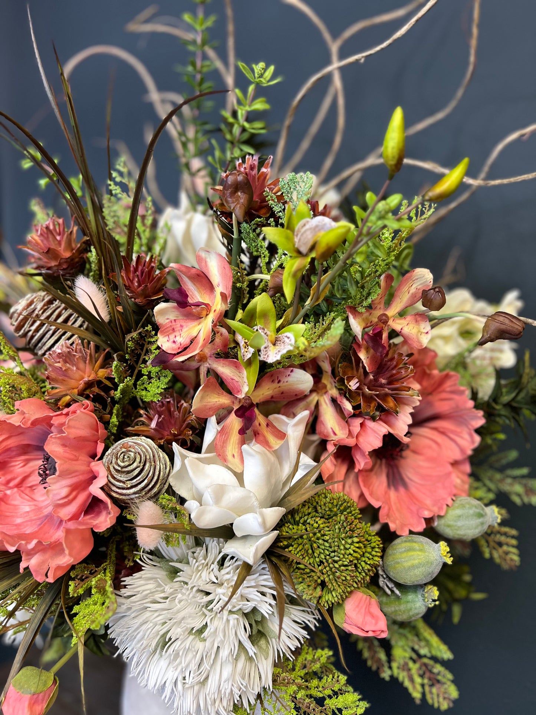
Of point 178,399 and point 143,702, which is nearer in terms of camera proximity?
point 178,399

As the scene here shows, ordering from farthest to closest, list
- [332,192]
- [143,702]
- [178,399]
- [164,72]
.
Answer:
[164,72] > [332,192] > [143,702] > [178,399]

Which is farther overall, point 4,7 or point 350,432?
point 4,7

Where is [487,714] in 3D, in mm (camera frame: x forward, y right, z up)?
(647, 304, -493)

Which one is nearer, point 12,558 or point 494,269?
point 12,558

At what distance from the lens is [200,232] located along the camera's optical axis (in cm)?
63

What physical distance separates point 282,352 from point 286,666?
0.32m

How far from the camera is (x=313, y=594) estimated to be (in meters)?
0.43

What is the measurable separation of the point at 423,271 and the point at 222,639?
0.38 meters

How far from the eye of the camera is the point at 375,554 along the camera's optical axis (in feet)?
1.46

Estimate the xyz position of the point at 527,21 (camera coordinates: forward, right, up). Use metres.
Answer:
(0.77, 0.43, 0.55)

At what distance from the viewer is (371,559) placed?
441 millimetres

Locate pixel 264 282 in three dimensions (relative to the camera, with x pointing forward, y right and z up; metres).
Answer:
(0.46, 0.00, 0.07)

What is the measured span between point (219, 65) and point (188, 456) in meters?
0.61

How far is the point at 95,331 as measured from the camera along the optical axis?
0.49m

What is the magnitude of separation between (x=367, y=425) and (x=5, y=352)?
363 mm

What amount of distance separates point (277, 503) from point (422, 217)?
290 mm

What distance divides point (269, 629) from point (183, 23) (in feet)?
4.07

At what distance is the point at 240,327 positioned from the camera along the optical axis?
0.37 metres

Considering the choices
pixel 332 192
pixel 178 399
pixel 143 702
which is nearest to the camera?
pixel 178 399

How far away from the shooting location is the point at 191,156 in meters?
0.67

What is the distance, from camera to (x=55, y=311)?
1.64 ft

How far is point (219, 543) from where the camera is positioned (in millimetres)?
448
